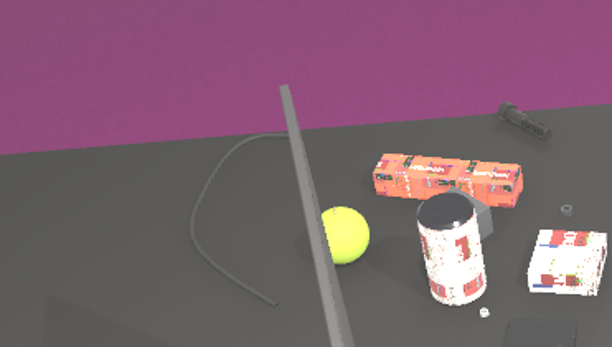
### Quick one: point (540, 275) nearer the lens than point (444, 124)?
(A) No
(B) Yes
B

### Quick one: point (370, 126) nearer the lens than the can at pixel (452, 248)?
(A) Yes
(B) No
B

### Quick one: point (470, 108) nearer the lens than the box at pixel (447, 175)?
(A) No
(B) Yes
A

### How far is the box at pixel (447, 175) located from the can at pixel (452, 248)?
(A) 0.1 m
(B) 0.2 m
B

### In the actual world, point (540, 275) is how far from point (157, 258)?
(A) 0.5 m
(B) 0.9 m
A

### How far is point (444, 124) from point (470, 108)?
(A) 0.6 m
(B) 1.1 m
B

